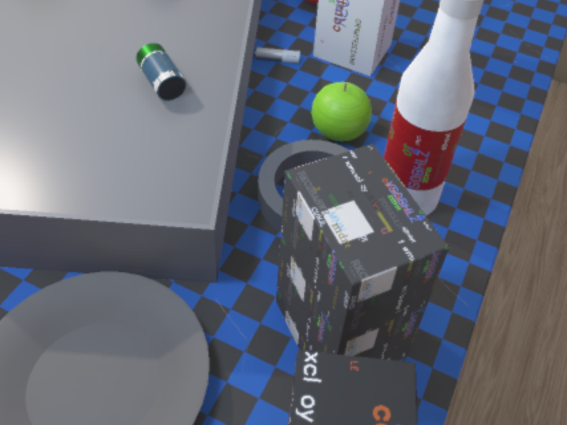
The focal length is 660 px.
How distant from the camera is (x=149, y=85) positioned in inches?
28.05

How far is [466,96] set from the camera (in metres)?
0.512

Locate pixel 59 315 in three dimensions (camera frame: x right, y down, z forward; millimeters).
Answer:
(-174, 79, 533)

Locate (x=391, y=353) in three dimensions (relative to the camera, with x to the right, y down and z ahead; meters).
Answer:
(0.078, 0.101, 0.491)

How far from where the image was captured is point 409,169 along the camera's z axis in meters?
0.571

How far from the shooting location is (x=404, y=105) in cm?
53.1

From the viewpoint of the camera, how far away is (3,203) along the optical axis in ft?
1.990

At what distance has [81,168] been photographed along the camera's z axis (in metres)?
0.636

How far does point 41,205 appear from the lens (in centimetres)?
60.7

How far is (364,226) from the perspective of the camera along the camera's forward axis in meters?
0.405

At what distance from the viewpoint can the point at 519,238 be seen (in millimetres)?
1557

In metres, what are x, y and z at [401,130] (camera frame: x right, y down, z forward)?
(0.099, -0.068, 0.549)
